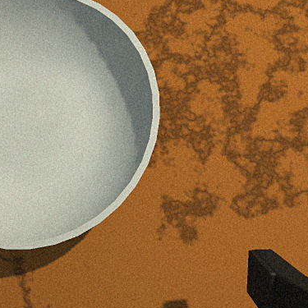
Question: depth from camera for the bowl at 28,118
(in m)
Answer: 0.211

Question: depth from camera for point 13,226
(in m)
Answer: 0.185

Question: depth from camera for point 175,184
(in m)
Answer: 0.208

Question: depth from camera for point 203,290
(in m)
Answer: 0.198

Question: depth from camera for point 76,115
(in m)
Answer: 0.212

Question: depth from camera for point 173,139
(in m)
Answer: 0.213

